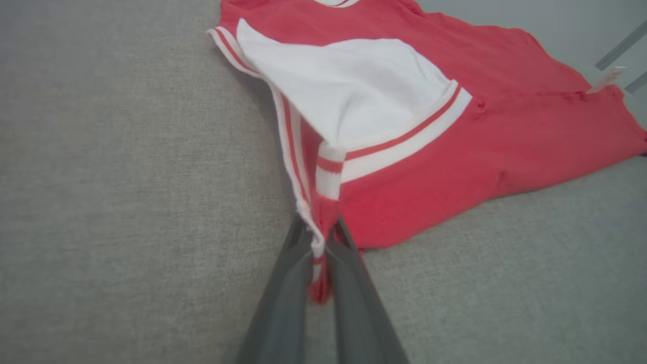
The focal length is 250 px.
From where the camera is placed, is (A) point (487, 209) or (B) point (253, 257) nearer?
(B) point (253, 257)

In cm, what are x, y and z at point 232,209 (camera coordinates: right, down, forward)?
(-3.7, 0.7, 10.1)

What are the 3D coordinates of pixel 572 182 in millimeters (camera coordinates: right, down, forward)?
(191, -9, 181)

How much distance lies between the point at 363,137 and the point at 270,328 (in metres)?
0.09

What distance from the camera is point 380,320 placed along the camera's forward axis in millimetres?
59

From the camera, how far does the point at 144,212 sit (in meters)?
0.09

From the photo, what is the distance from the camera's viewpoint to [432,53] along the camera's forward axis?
204 millimetres

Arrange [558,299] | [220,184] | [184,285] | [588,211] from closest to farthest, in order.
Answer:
[184,285] < [220,184] < [558,299] < [588,211]

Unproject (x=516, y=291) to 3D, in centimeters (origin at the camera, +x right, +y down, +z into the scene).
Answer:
(10.0, 5.1, 12.5)

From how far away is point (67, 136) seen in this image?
98 mm

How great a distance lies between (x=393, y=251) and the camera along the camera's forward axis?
11.7cm

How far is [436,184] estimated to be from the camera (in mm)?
131

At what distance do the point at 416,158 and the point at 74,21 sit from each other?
0.717 ft

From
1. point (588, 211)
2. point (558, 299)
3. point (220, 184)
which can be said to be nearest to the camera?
point (220, 184)

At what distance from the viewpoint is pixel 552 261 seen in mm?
139

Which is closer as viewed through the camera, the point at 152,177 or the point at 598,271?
the point at 152,177

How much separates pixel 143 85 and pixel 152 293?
104 mm

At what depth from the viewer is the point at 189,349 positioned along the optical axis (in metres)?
0.08

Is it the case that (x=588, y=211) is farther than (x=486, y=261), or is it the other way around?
(x=588, y=211)

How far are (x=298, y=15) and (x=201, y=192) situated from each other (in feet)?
0.51

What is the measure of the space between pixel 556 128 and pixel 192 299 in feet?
0.89

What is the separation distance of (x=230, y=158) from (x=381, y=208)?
73 millimetres

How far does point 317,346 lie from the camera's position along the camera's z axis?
0.09 metres
